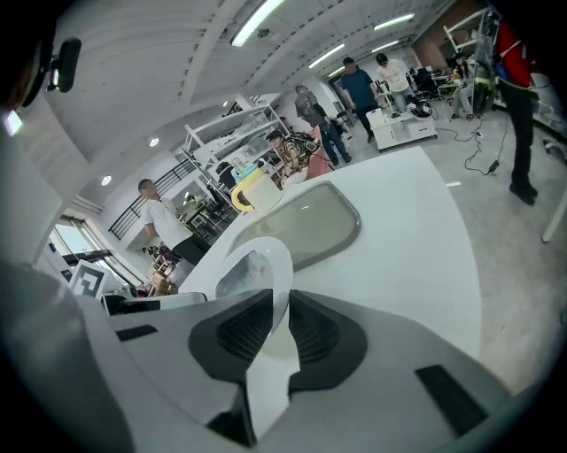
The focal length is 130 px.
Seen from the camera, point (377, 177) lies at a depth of 24 centimeters.
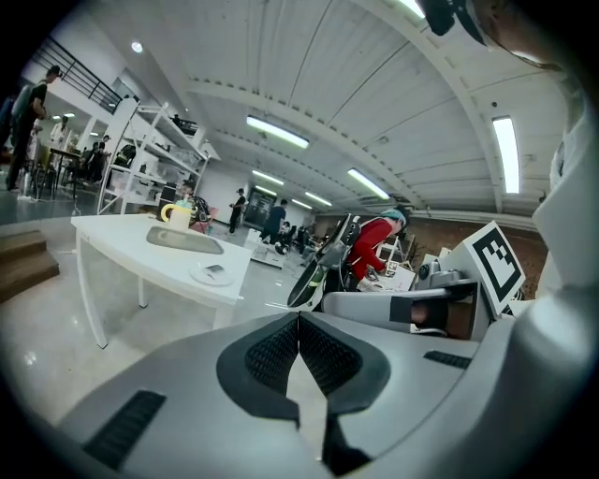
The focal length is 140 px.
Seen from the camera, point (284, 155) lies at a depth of 372 centimeters.
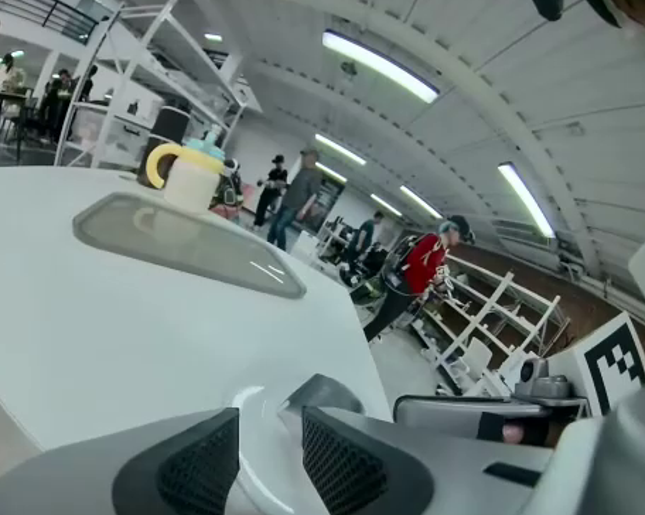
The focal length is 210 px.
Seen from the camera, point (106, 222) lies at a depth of 20 centimeters.
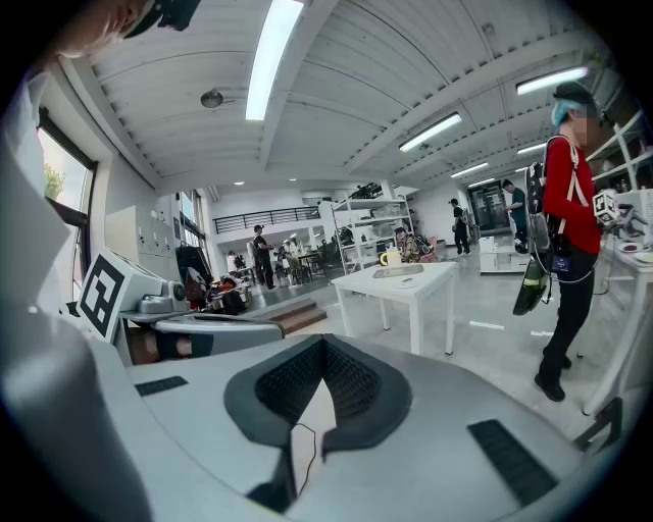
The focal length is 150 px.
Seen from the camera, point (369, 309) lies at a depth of 226 centimeters.
